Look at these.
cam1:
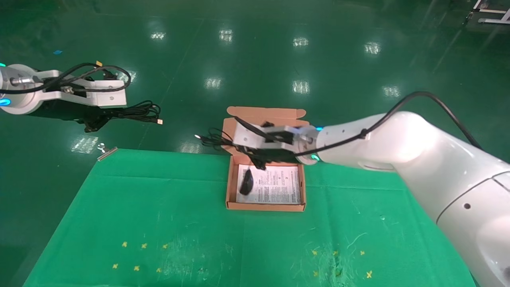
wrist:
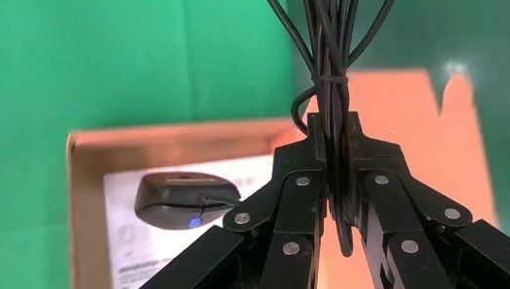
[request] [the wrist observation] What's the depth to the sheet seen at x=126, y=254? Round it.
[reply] Approx. 13 in.
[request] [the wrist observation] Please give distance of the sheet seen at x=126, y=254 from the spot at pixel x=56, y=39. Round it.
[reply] Approx. 7 in.
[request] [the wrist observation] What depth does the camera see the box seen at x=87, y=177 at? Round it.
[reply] Approx. 13 in.
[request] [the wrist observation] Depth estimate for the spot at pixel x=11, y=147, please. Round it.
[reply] Approx. 13 in.
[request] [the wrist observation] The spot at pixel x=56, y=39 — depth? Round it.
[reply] Approx. 13 in.
